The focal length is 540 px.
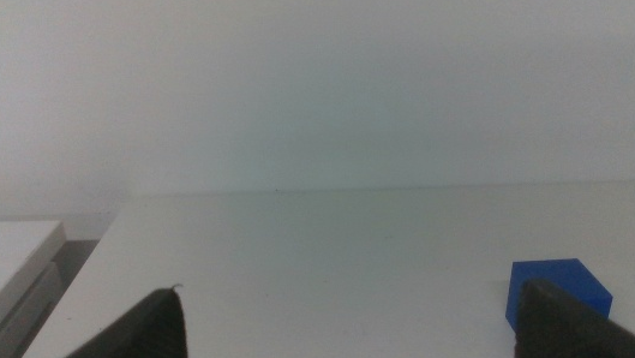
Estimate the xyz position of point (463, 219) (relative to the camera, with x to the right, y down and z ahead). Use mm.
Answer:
(156, 43, 573)

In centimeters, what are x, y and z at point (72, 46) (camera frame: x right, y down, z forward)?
(-25.7, -13.9, 58.7)

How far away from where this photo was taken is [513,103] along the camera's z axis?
612 millimetres

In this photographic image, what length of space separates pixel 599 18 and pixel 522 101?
0.372 feet

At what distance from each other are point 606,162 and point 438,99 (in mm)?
223

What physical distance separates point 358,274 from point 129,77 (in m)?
0.33

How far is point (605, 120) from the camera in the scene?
2.032 feet

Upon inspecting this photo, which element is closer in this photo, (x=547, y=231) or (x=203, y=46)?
(x=547, y=231)

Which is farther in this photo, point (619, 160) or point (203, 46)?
point (619, 160)

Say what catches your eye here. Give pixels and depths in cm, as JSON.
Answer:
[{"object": "blue cube", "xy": [567, 273], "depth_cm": 38.6}]

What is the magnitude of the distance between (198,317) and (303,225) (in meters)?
0.17

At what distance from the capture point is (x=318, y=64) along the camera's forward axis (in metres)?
0.59

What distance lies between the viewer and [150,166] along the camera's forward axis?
0.64 m

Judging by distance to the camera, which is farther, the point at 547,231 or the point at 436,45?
the point at 436,45

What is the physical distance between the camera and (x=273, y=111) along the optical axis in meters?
0.61

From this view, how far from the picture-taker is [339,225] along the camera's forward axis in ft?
1.87

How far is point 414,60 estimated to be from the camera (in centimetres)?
59.2

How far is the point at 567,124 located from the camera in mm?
622
